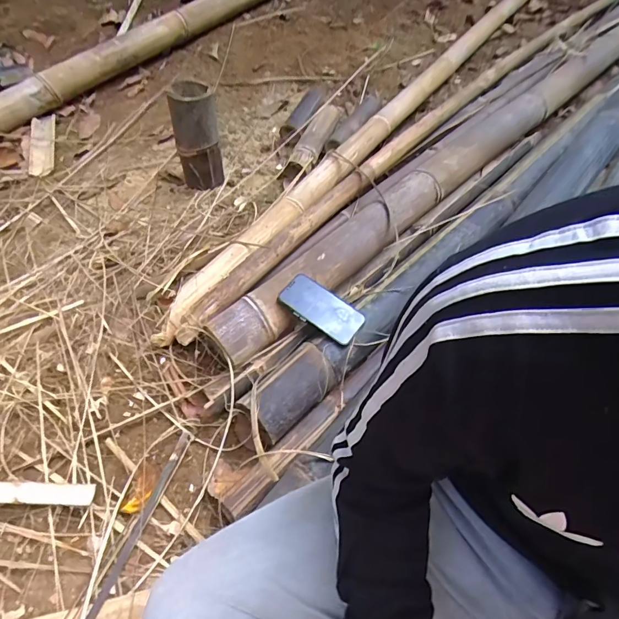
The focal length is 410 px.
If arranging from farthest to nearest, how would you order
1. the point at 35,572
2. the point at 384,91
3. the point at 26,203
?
the point at 384,91
the point at 26,203
the point at 35,572

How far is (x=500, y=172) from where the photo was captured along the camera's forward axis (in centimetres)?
97.8

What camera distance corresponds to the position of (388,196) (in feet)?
2.889

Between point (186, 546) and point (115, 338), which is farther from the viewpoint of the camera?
point (115, 338)

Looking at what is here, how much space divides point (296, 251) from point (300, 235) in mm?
37

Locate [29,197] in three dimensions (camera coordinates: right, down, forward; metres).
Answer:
(-0.683, -0.272, 1.012)

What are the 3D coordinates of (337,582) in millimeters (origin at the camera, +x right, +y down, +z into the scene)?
(26, 258, 392)

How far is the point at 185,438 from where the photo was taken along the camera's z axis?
65.8cm

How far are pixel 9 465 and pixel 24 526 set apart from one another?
0.101 metres

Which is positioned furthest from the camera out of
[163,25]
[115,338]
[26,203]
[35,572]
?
[163,25]

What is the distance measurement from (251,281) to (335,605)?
0.523m

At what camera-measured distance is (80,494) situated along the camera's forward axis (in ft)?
1.920

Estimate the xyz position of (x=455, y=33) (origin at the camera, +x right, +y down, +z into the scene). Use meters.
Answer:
(0.511, -0.970, 1.456)

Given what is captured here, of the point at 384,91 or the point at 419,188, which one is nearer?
the point at 419,188

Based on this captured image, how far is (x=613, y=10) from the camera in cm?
143.0

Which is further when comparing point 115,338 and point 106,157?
point 106,157

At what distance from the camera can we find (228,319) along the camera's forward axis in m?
0.692

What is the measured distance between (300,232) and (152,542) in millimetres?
582

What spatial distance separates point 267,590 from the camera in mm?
393

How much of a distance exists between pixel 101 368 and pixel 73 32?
145.9 centimetres

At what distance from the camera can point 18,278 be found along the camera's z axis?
0.833 metres

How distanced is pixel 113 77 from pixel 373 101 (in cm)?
84.7

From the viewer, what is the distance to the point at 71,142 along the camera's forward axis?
3.833ft
